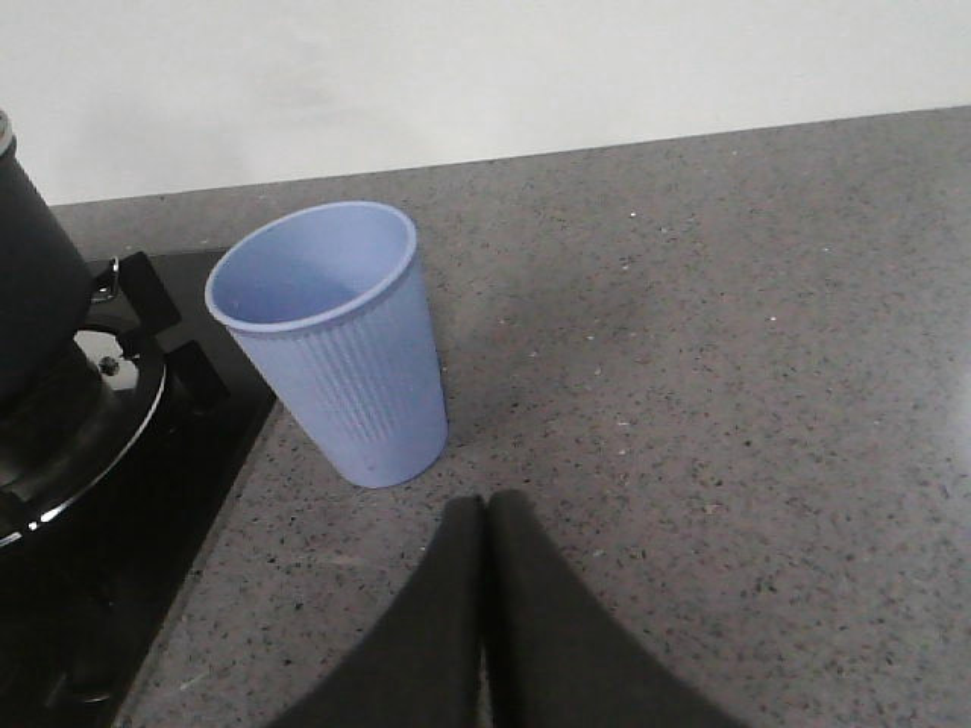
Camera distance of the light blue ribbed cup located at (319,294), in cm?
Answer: 32.8
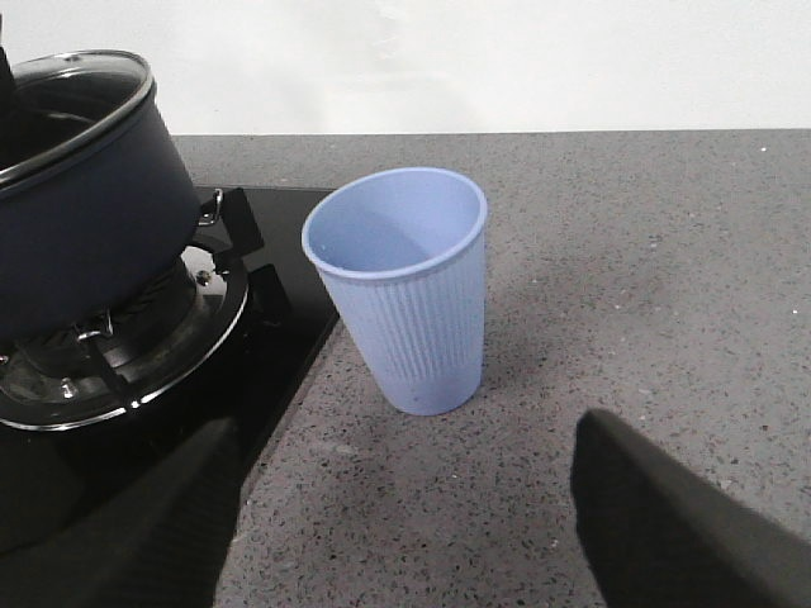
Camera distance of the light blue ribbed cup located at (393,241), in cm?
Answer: 31.5
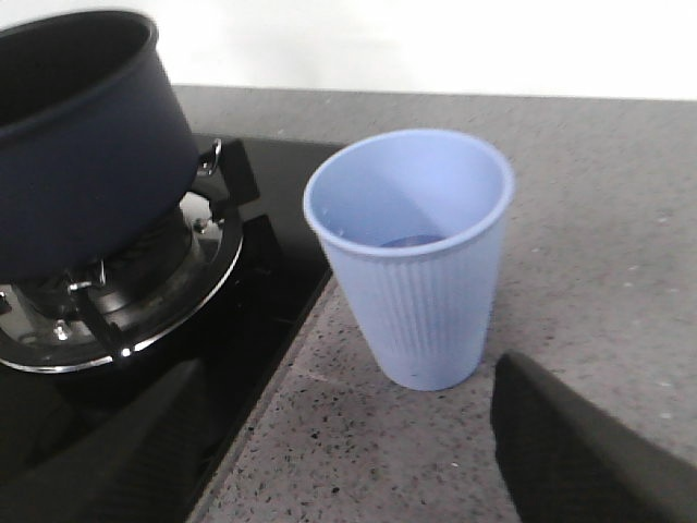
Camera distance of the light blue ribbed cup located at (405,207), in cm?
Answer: 25.6
